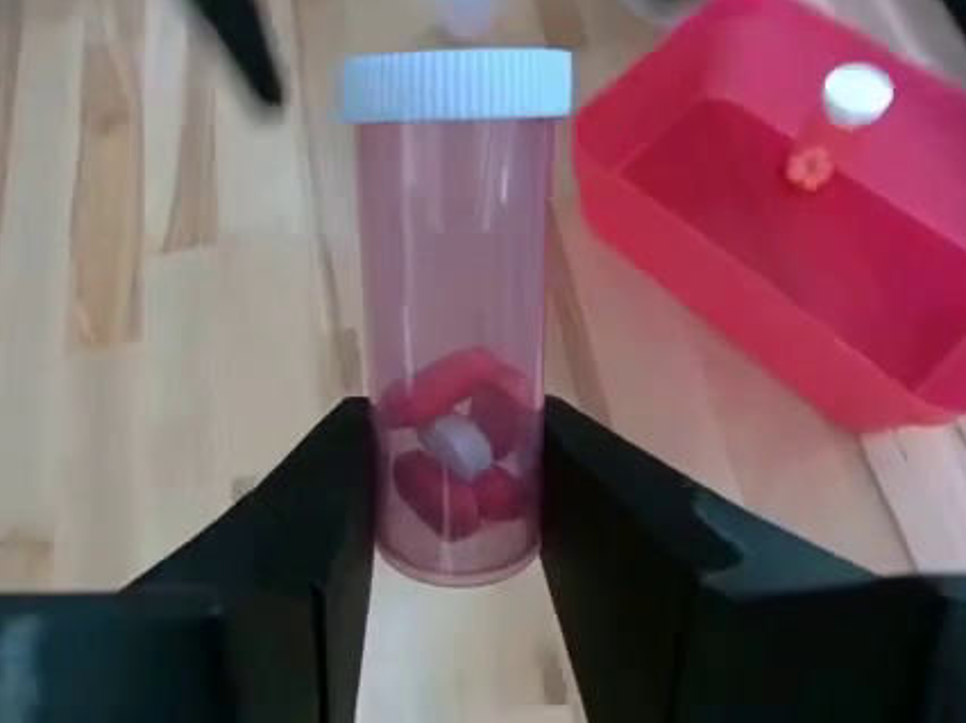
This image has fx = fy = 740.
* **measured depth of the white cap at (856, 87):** 0.306 metres
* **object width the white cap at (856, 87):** 0.027 metres
